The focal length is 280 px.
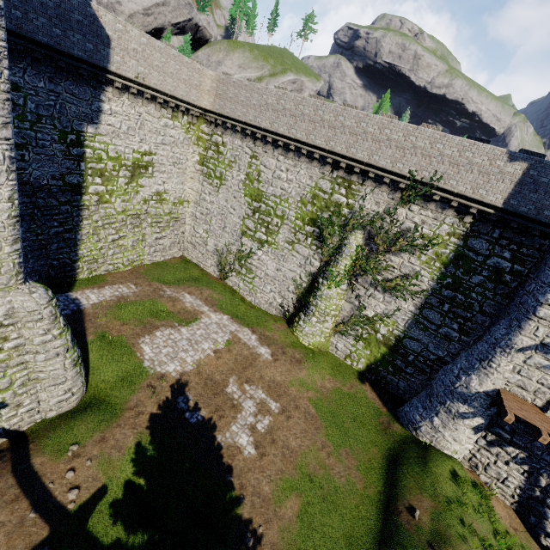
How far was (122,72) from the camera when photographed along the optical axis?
16.3 meters

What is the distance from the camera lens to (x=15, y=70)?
43.0ft

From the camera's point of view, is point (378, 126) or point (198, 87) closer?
point (378, 126)

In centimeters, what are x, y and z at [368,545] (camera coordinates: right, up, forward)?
(393, -1139, 1159)

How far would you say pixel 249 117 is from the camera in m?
20.4

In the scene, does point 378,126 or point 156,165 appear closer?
point 378,126

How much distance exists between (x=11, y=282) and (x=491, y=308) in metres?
22.9

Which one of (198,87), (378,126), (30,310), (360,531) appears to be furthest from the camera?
(198,87)

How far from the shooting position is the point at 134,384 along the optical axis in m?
14.2

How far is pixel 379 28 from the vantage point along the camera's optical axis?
261 feet

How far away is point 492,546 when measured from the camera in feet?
40.7

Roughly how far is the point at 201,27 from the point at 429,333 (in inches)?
2570

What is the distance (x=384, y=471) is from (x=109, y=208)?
2405 centimetres

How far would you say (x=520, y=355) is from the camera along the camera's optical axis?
13.4 metres

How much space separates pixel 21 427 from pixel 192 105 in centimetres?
2204

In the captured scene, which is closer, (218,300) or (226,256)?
(218,300)

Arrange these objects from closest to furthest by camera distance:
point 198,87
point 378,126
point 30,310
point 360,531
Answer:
point 30,310
point 360,531
point 378,126
point 198,87

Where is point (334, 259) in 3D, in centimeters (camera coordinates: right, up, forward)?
(424, 107, 1952)

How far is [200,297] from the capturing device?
22.1 meters

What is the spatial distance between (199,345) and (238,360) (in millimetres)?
2710

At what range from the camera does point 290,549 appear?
35.4 ft

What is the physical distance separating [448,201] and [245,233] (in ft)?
47.1

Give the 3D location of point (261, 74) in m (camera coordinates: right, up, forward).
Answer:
(-2.64, 39.84, 54.59)
